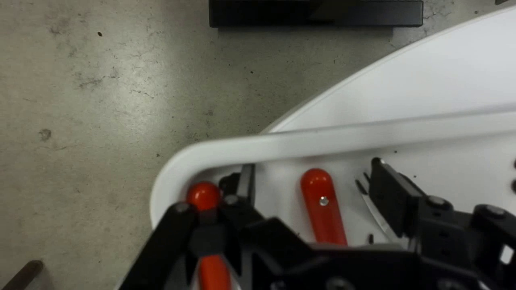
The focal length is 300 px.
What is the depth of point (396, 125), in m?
0.143
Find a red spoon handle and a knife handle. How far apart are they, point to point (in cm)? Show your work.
Red spoon handle: pixel (323, 218), depth ≈ 15.6 cm
Knife handle: pixel (205, 196), depth ≈ 14.6 cm
Offset across the image ≈ 6.2 cm
Depth offset = 15.6 − 14.6 = 1.0 cm
Distance = √(offset across the image² + depth offset²) = √(6.2² + 1.0²) = 6.3 cm
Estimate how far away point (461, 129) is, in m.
0.147
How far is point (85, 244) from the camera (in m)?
0.878
